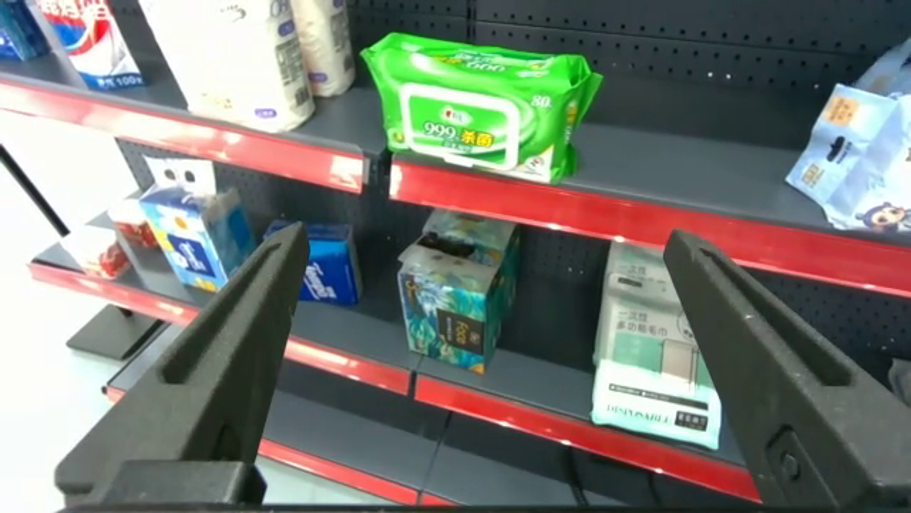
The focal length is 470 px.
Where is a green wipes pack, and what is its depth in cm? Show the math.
Pixel: (477, 106)
Opposite edges: (381, 97), (579, 121)
Apparent span = √((579 - 381)² + (121 - 97)²) = 199 px
Physical span ≈ 20.0 cm
Depth = focal length · physical span / apparent span = 470 · 20.0 / 199 = 47.2 cm
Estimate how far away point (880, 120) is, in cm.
36.1
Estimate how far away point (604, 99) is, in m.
0.60
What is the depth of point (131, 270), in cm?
103.4
